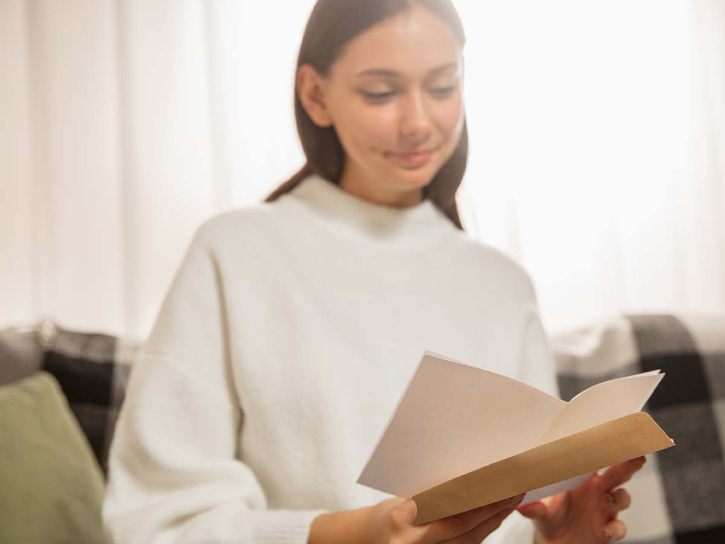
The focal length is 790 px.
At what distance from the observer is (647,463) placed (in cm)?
143

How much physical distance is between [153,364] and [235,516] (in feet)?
0.75

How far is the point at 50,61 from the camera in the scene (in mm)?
1827

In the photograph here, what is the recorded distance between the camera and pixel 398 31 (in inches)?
40.0

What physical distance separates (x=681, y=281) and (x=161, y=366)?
4.40 ft

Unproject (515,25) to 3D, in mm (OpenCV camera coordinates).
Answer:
(361, -581, 1867)

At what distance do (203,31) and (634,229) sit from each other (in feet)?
3.69

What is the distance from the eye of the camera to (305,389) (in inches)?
41.8

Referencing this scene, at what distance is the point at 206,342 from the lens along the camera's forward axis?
1071 mm

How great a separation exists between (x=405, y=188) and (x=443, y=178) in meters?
0.19

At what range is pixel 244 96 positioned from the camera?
1839mm

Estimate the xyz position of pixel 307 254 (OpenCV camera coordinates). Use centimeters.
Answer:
(-8, -3, 116)

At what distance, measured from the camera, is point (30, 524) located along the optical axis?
1.15m

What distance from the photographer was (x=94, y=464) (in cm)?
134

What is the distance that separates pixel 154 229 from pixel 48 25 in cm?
54

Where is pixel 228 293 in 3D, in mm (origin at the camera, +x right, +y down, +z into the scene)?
(-185, 30, 1090)

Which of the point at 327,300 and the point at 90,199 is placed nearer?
the point at 327,300

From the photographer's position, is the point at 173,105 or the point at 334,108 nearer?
the point at 334,108

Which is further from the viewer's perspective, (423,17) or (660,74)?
(660,74)

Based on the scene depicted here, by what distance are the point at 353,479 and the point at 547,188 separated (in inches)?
41.4

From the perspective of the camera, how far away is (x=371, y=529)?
2.74 feet
